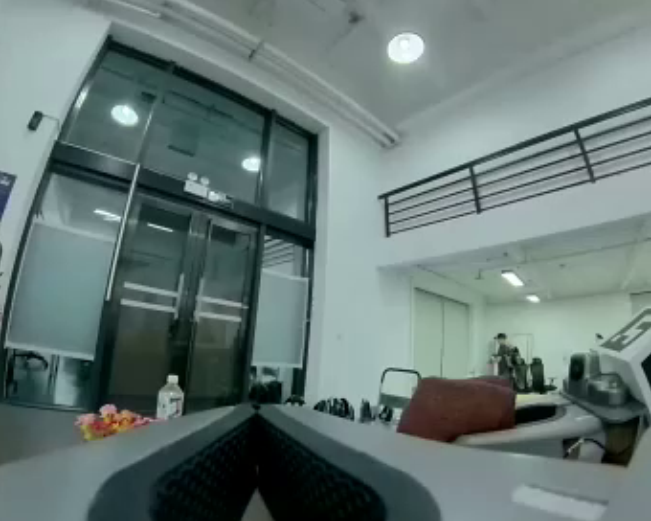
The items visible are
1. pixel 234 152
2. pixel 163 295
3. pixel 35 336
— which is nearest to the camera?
pixel 35 336

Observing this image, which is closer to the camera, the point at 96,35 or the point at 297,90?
the point at 96,35

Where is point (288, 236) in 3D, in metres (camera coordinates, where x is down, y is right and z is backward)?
(-0.336, -0.509, -3.990)

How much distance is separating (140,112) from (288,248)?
2.623 meters

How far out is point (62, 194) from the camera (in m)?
2.042

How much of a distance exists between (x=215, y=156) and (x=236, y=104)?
1.033 m

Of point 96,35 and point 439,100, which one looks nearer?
point 96,35

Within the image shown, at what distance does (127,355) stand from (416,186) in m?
4.777

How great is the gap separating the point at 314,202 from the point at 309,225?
1.569 ft

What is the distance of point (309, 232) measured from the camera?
165.90 inches

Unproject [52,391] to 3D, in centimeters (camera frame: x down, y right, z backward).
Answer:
(128.4, -250.0, -182.1)

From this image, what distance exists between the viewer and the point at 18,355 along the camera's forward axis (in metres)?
1.648

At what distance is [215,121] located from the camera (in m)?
3.522

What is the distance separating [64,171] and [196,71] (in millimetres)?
2279

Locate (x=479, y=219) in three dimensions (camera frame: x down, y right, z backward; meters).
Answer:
(-0.568, 2.176, -4.001)

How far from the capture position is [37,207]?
1.848 metres

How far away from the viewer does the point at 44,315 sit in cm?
180.3

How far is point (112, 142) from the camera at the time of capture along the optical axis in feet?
8.144

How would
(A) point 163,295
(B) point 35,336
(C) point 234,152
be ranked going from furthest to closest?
(C) point 234,152 > (A) point 163,295 > (B) point 35,336

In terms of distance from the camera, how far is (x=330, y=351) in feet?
12.642

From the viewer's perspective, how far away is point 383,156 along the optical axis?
552.5 cm

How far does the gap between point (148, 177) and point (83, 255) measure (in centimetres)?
107.0

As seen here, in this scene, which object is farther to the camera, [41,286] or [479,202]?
[479,202]
